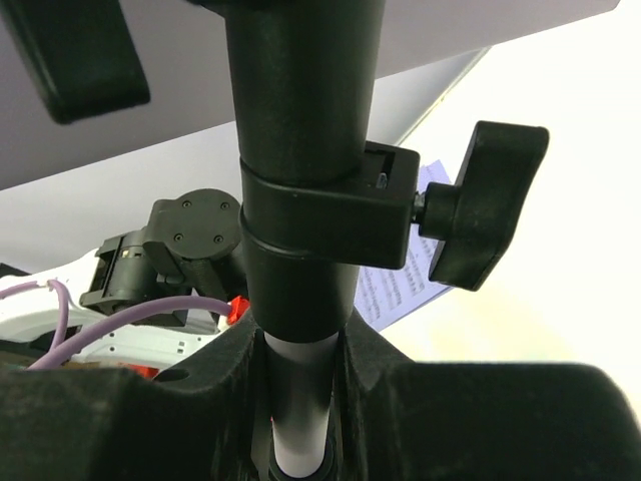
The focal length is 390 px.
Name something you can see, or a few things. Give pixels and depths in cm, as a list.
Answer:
- black clamp collar [331, 206]: 7.1 cm

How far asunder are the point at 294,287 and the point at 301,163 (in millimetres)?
27

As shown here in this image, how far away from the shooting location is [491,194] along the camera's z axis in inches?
3.06

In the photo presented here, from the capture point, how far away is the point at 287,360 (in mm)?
99

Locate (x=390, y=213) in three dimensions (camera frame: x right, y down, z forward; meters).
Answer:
(0.012, -0.005, 0.071)

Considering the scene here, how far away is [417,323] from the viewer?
53.1 centimetres

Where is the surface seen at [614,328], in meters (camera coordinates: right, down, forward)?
(0.271, 0.080, 0.362)

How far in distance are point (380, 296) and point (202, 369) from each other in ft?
1.768

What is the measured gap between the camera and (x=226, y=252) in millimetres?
267

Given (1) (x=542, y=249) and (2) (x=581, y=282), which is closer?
(2) (x=581, y=282)

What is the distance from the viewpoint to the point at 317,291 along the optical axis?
8.3cm

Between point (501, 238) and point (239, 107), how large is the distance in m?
0.057

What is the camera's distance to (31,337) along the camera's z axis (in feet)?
1.343

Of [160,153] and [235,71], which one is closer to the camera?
[235,71]

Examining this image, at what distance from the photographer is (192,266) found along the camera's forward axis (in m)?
0.268

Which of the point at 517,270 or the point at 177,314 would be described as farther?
the point at 517,270

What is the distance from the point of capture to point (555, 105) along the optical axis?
0.494 meters

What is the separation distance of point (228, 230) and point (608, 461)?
25.9 centimetres
